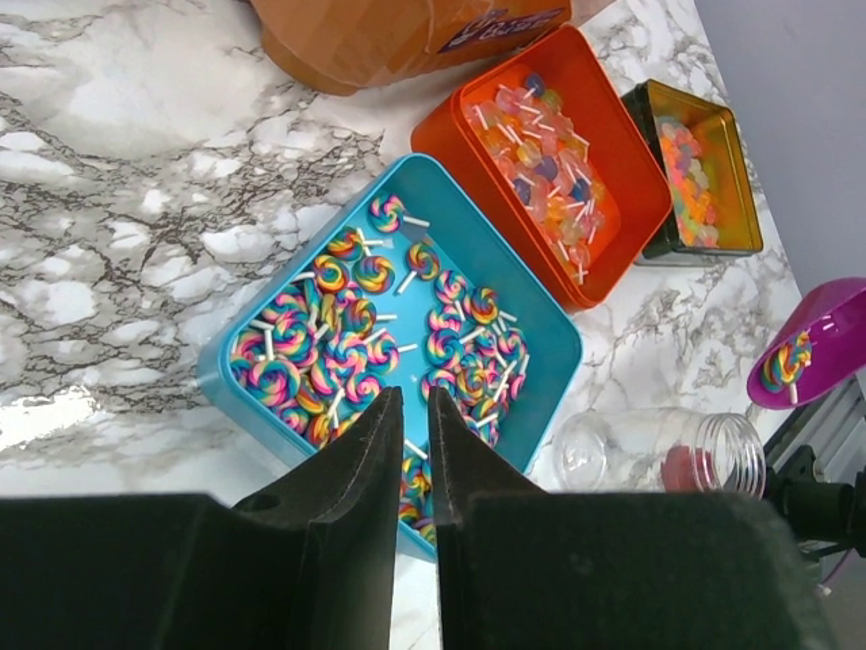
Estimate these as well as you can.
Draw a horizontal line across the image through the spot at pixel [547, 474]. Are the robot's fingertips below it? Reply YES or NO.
NO
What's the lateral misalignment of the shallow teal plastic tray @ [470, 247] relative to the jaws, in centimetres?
Right: 3.0cm
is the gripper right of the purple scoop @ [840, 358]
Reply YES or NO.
NO
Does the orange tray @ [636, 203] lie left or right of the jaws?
Right
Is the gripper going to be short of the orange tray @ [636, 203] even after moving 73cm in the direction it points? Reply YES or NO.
NO
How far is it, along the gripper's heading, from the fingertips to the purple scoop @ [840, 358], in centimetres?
12.4cm
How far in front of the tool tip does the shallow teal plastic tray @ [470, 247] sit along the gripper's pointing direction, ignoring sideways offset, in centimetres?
19.9cm
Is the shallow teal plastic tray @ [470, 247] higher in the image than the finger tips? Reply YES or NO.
YES
